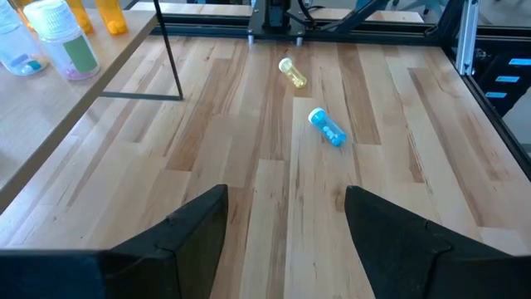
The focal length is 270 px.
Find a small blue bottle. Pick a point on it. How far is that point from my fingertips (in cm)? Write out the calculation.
Where the fingertips would meet: pixel (292, 198), depth ≈ 11.0 cm
Small blue bottle: pixel (319, 120), depth ≈ 40.8 cm
Ahead = object depth - fingertip depth = 40.8 - 11.0 = 29.8 cm
Right of the fingertips ≈ 7.0 cm
Down from the fingertips ≈ -6.7 cm
Distance = sqrt(ahead^2 + right^2 + down^2) = sqrt(29.8^2 + 7.0^2 + (-6.7)^2) = 31.3 cm
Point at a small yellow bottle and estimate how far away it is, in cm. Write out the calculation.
Location: (286, 66)
Opposite edges: (281, 60), (304, 85)
Size in pixels = sqrt((304 - 281)^2 + (85 - 60)^2) = 34 px
Actual size ≈ 6.6 cm
Depth = focal length * actual size / size in pixels = 270 * 6.6 / 34 = 52.4 cm
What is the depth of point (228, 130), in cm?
41.8
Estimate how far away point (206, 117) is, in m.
0.439
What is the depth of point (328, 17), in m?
0.638
